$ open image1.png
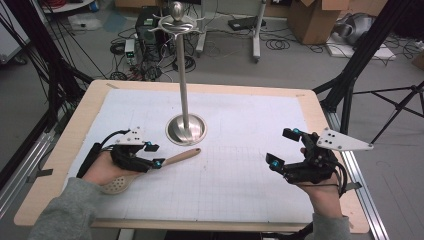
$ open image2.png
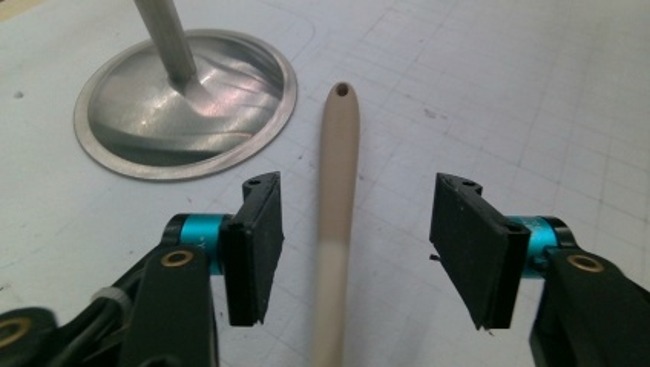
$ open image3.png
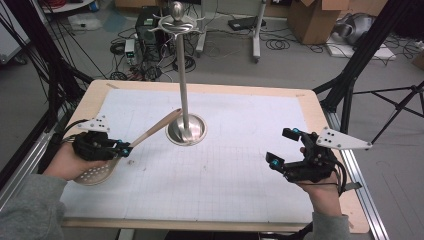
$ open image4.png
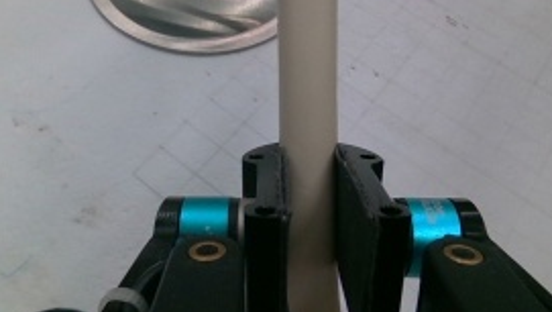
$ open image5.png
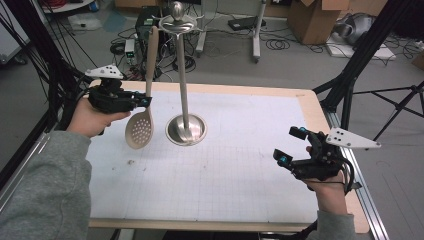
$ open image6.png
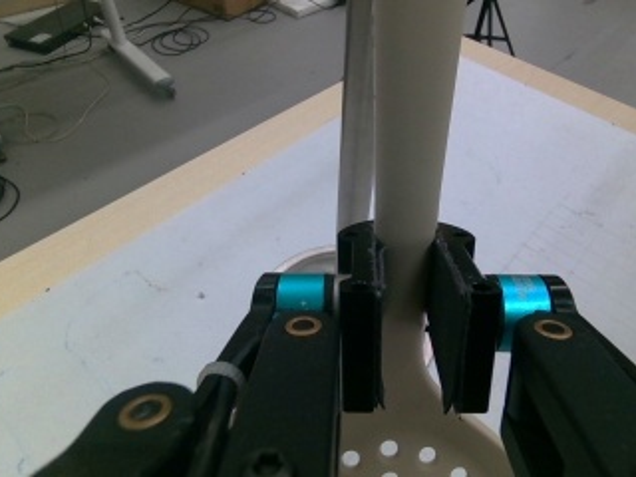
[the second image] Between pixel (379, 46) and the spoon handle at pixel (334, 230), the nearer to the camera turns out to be the spoon handle at pixel (334, 230).
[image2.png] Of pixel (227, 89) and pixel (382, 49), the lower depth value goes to pixel (227, 89).
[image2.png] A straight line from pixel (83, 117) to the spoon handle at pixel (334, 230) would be 7.1 inches long.
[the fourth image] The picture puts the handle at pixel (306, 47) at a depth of 3.4 inches.
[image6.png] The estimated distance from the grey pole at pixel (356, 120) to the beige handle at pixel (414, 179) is 4.7 inches.
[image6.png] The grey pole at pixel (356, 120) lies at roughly 7.6 inches from the camera.
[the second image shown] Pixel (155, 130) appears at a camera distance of 8.1 inches.
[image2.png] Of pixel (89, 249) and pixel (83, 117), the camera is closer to pixel (89, 249).
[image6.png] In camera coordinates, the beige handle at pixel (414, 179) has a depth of 3.2 inches.
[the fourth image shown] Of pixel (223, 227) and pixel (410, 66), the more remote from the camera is pixel (410, 66).
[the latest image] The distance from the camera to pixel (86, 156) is 57.5 inches.
